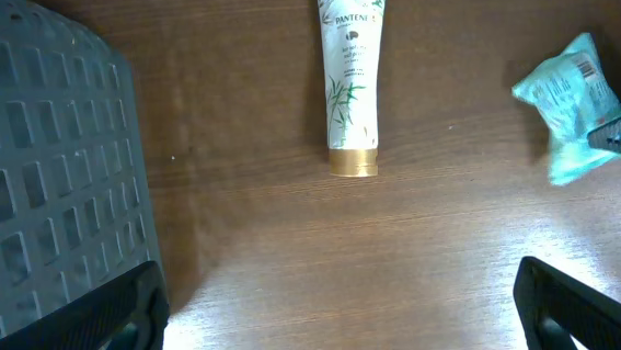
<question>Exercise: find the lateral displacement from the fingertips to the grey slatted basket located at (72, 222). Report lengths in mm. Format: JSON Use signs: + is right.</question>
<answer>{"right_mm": -186}</answer>
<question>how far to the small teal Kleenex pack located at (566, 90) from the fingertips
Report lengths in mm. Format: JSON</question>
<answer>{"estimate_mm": 336}</answer>
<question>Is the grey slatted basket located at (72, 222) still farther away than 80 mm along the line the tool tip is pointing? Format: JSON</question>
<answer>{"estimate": true}</answer>
